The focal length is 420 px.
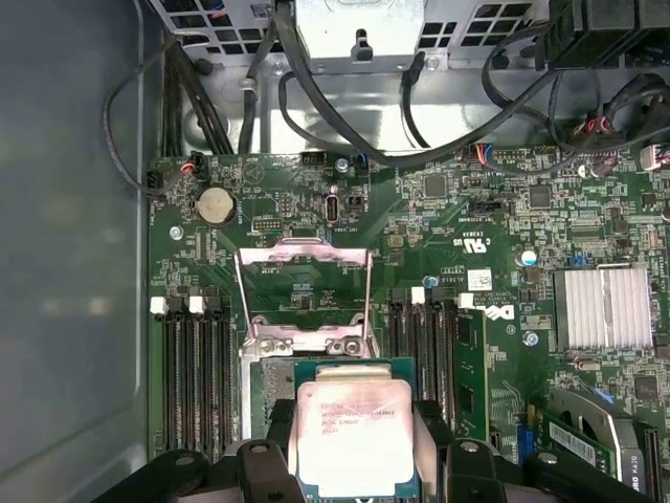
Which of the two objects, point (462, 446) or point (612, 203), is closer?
point (462, 446)

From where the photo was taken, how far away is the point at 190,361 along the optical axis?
0.742 feet

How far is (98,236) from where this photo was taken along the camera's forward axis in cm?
19.0

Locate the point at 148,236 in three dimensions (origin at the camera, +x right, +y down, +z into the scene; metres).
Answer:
(-0.105, -0.011, 0.235)

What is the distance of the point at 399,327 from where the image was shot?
0.224m

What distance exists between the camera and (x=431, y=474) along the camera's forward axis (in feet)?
0.385

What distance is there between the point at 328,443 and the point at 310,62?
0.144 metres

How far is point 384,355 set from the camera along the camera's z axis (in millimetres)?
222

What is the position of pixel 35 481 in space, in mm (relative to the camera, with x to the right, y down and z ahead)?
(-107, 81, 148)

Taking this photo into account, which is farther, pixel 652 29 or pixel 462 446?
pixel 652 29

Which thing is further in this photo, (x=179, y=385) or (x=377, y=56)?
(x=179, y=385)

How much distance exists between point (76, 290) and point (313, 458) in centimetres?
11.9

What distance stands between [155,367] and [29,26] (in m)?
0.164

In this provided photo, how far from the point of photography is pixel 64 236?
0.166 m

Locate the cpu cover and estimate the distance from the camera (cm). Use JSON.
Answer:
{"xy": [305, 299], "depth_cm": 22.9}

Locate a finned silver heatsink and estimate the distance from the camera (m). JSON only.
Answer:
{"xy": [609, 306], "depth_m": 0.213}

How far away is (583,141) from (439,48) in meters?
0.097

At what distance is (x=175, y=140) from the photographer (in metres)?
0.251

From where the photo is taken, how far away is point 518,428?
0.724ft
